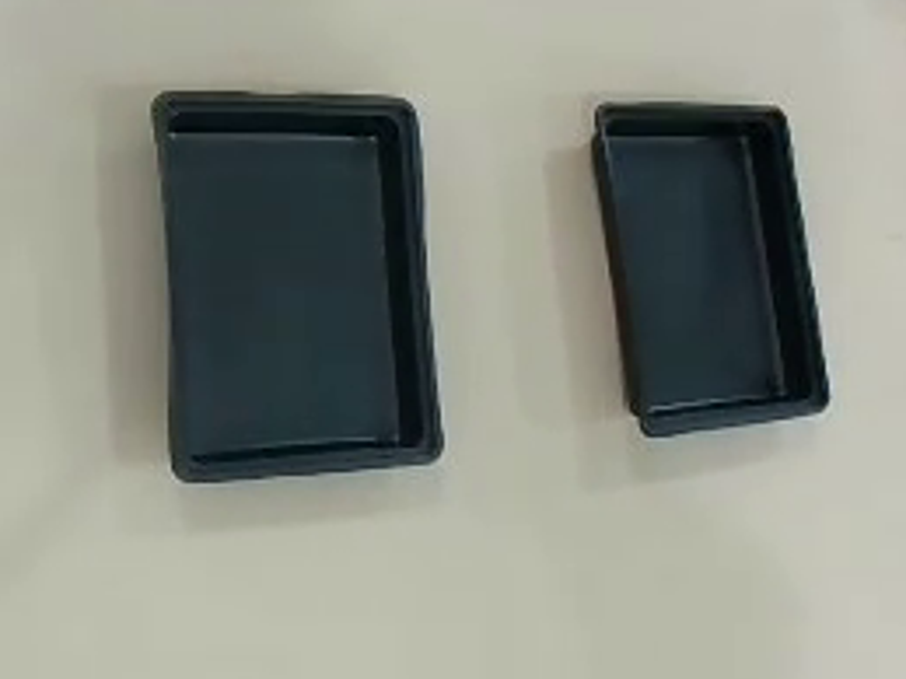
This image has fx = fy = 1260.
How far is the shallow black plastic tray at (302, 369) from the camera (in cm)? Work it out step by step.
Real size ≈ 13.0 cm
Edge pixels: (169, 289), (424, 277)
Size in the image = √((424 - 169)² + (289 - 277)²) = 255 px
Distance = focal length × real size / size in the image = 1260 × 13.0 / 255 = 64.2 cm
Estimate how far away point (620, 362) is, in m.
0.716
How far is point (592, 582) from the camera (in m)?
0.708
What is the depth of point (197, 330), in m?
0.620
